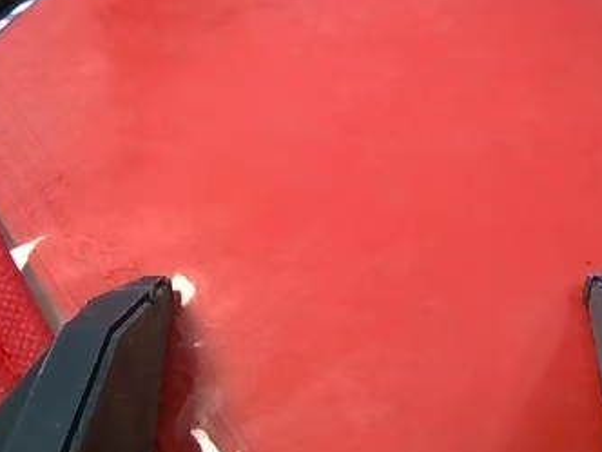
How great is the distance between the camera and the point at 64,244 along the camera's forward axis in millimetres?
133

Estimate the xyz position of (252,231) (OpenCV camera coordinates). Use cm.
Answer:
(-0.9, 0.1, 13.4)

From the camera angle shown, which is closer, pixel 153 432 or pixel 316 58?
pixel 153 432

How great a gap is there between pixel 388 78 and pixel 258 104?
2.7 centimetres

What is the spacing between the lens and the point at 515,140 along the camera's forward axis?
0.14 metres

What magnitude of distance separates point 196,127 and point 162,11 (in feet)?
0.10

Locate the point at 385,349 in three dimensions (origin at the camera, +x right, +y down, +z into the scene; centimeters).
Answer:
(1.5, 2.2, 12.4)

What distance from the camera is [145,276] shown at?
130 mm

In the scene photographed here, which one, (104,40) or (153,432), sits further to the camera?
(104,40)

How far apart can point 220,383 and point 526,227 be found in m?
0.06

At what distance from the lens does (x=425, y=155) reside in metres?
0.14

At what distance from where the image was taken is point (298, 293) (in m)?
0.13

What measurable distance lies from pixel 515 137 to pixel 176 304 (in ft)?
0.24

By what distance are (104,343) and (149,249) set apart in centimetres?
3.6

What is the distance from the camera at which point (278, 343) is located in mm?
125

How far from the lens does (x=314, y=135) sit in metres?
0.14

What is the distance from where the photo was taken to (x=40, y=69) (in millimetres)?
150

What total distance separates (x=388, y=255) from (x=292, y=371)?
0.091ft

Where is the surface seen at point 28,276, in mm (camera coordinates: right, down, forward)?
(-49, 9, 130)

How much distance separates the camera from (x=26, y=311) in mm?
124
